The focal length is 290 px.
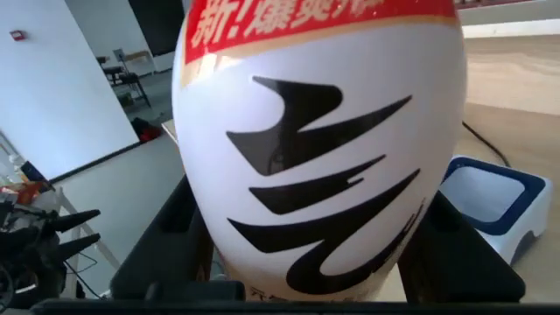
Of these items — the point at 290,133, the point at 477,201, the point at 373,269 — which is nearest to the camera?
the point at 290,133

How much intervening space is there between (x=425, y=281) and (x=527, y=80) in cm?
59.1

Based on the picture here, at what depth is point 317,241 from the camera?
0.07 meters

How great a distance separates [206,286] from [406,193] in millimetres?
50

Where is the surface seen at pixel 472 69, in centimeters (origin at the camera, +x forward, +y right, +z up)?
(55.6, 37.9, 17.3)

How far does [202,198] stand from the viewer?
7.5cm

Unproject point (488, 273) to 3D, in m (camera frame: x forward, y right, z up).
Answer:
(0.068, 0.050, -0.028)

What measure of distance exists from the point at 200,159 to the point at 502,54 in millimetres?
626

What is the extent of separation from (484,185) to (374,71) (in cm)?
31.9

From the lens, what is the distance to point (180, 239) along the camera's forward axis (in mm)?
77

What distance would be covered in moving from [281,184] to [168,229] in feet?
0.13

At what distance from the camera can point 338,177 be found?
0.199 ft

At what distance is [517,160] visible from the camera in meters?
0.41

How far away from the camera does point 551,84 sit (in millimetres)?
463

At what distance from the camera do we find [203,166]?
0.07 metres

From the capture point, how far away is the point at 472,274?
6.7cm

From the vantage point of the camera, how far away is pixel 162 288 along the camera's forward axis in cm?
6.2

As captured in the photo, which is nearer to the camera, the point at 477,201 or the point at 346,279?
the point at 346,279

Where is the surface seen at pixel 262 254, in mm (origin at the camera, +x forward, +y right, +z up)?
(74, -4, -25)

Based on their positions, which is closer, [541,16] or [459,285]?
[459,285]

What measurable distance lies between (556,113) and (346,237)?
610 millimetres

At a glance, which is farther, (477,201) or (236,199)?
(477,201)

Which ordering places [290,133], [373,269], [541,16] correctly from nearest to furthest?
1. [290,133]
2. [373,269]
3. [541,16]
